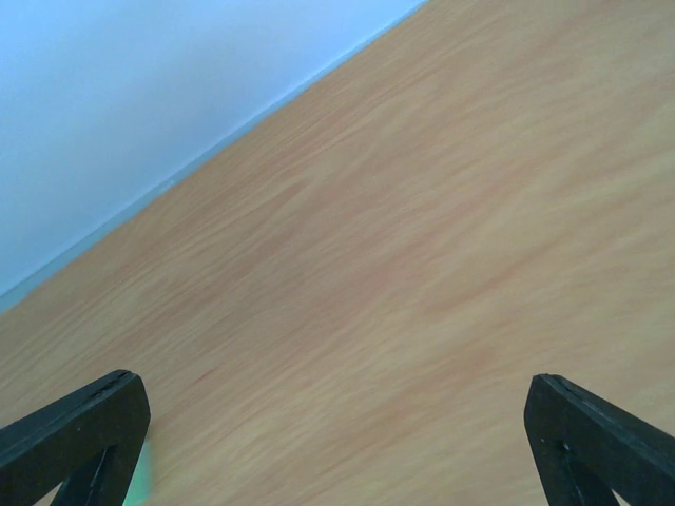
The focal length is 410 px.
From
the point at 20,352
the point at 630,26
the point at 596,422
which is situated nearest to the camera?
the point at 596,422

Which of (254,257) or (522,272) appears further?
(254,257)

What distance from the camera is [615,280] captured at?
21.7 cm

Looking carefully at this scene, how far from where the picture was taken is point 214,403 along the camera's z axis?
0.835 feet

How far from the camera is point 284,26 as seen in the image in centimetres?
27.4

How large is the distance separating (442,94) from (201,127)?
17.4 centimetres

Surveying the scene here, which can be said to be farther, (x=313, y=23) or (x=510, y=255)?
(x=313, y=23)

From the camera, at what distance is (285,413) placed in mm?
241

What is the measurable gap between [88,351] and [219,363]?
10.7cm

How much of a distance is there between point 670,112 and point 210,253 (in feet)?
0.975

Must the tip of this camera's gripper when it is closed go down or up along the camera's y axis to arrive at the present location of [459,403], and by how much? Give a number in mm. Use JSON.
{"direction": "down", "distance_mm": 48}

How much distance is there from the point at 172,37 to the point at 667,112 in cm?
29.1

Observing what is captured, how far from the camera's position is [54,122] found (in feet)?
0.807

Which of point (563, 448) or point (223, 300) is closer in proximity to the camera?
point (563, 448)

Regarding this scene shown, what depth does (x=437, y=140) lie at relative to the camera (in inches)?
10.63

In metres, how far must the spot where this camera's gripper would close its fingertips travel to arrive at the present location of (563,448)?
0.047

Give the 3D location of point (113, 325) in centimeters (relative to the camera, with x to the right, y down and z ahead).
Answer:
(-15.8, 5.4, 29.3)

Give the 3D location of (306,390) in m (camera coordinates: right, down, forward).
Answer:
(-0.016, 0.083, 0.242)

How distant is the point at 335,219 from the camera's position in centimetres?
27.2

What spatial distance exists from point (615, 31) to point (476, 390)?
0.792 feet

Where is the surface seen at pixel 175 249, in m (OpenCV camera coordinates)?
(-0.115, 0.000, 0.299)

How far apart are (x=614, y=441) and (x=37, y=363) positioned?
356 millimetres

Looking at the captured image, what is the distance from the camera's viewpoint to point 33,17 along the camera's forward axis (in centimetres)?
20.0

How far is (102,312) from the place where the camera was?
29.8cm

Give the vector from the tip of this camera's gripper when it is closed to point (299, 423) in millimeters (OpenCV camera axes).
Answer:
(-21, 66, 142)

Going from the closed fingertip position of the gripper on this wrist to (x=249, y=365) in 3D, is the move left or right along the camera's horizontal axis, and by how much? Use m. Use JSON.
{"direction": "left", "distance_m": 0.053}

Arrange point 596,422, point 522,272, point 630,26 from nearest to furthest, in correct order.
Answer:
point 596,422 → point 522,272 → point 630,26
